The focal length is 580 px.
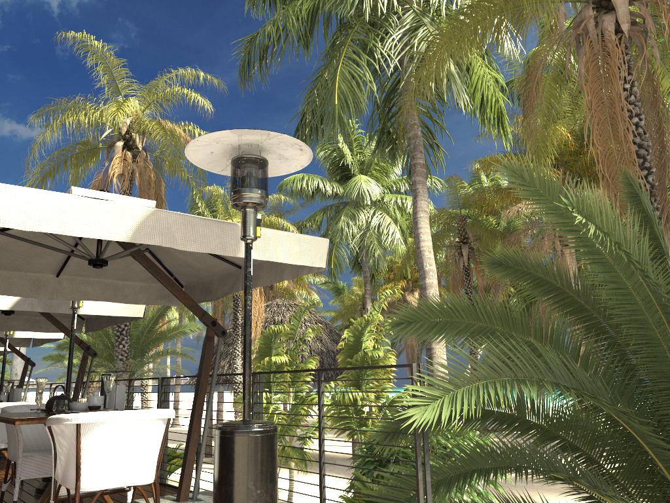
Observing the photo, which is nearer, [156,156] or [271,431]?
[271,431]

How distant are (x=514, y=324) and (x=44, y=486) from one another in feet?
13.9

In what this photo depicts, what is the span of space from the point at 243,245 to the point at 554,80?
24.5ft

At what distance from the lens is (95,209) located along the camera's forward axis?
3.07m

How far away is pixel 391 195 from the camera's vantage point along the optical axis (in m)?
28.9

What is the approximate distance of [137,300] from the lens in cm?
553

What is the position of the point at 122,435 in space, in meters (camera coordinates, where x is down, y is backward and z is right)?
(1.00, -2.96, -1.09)

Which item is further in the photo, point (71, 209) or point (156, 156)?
point (156, 156)

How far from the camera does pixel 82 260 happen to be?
501 centimetres

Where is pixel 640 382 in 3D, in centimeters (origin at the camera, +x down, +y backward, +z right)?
(109, -448, 236)

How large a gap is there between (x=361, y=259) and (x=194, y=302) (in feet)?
89.7

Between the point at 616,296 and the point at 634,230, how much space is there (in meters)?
0.92

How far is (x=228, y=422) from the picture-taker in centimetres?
281

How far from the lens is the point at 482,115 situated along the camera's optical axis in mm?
15070

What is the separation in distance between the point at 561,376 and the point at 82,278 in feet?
13.4

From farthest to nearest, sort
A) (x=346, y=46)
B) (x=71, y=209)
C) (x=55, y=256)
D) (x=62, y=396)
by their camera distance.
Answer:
1. (x=346, y=46)
2. (x=55, y=256)
3. (x=62, y=396)
4. (x=71, y=209)

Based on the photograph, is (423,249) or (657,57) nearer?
(657,57)

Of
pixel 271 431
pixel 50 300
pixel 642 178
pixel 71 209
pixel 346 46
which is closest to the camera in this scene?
pixel 271 431

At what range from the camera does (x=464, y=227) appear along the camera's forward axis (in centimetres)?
2016

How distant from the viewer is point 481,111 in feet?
49.2

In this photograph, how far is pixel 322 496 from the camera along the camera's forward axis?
359cm

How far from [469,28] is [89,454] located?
651cm

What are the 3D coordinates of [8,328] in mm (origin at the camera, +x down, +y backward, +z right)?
(1179, -7774, -4379)
